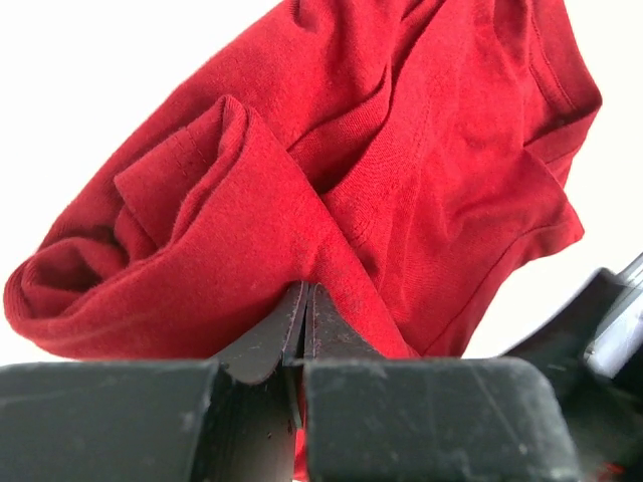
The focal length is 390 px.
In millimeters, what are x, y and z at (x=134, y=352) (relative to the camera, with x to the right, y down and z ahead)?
(-52, 29, 106)

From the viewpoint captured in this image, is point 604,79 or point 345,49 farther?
point 604,79

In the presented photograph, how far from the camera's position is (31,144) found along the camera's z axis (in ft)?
0.34

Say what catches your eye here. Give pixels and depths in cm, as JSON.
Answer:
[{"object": "red t-shirt", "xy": [382, 161], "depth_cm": 14.4}]

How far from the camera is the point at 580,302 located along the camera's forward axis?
0.21 meters

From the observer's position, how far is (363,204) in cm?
14.4

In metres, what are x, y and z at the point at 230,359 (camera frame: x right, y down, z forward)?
(-0.018, 0.022, 0.077)

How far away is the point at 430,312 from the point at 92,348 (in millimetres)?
173

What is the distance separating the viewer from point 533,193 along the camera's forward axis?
0.749 ft

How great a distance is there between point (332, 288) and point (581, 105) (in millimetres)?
205

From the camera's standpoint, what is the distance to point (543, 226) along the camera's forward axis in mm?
246

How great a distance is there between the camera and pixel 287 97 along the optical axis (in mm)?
124

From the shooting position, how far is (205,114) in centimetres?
11.1

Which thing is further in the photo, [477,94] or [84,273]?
[477,94]

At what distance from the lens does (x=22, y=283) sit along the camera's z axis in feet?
0.34

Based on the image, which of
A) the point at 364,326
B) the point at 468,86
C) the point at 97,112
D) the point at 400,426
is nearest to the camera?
the point at 400,426

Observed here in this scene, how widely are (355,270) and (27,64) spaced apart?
112 mm

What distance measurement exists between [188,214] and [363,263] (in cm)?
8.1
